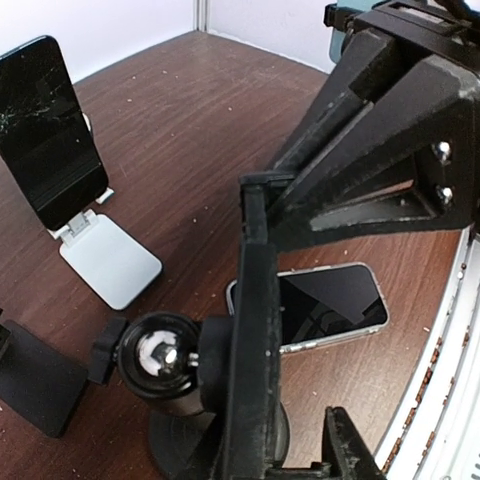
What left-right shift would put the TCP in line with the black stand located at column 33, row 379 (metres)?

left 0.218 metres

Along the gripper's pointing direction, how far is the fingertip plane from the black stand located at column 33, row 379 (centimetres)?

9.7 centimetres

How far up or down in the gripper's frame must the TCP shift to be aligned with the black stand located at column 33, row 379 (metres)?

down 0.112 metres

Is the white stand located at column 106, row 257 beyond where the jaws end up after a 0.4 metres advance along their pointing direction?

nope

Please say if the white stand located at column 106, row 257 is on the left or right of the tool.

left

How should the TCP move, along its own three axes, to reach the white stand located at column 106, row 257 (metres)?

left 0.175 metres / down 0.048 metres / forward 0.215 metres

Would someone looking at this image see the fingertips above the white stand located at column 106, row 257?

nope

